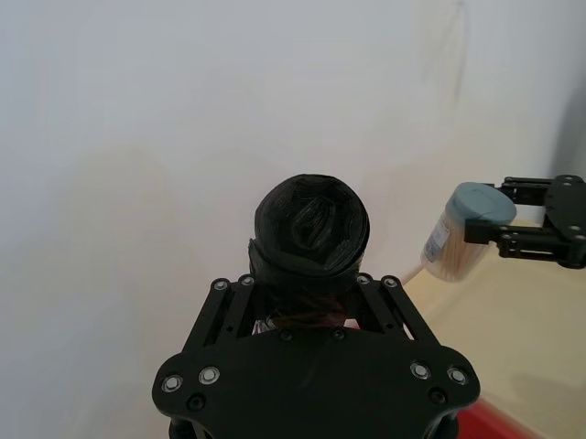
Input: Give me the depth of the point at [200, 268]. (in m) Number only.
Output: 0.289
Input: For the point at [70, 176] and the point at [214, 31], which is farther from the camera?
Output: point at [214, 31]
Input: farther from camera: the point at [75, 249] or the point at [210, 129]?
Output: point at [210, 129]
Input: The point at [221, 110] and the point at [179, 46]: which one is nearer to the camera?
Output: point at [179, 46]
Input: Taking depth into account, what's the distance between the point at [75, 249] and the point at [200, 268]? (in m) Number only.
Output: 0.092
